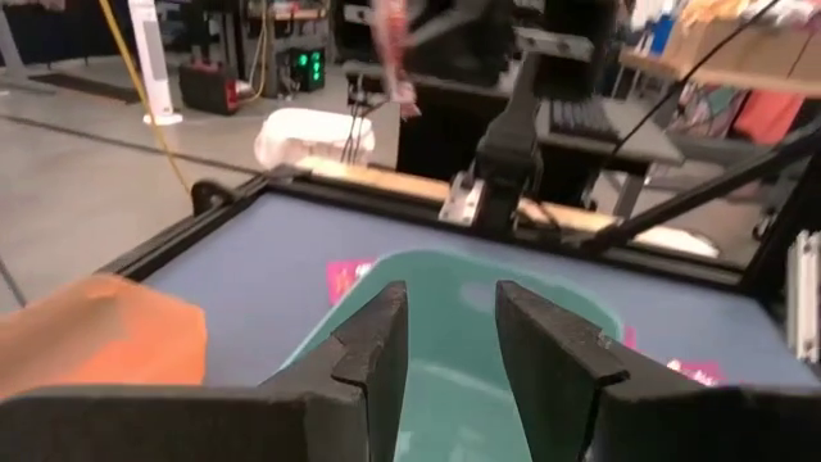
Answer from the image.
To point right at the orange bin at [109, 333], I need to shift 28 centimetres left and 15 centimetres down.
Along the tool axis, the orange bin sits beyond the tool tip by 21 centimetres.
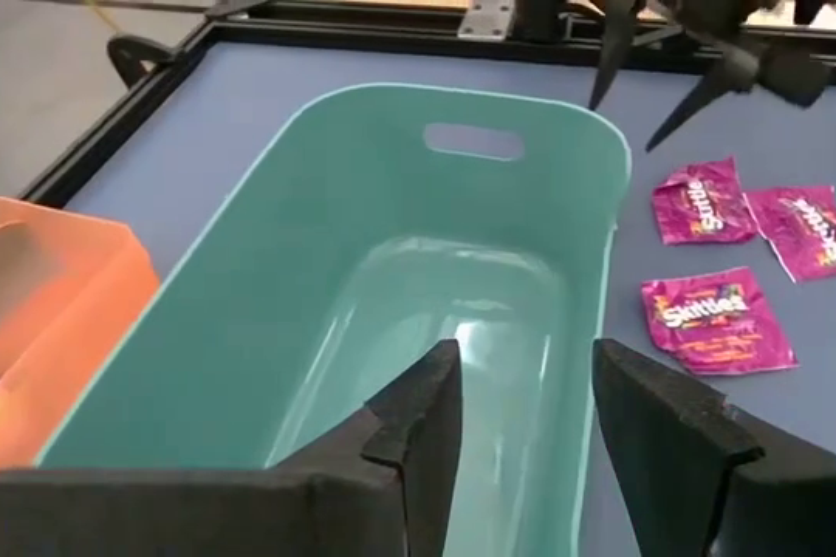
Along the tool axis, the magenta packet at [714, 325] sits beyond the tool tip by 19 centimetres.
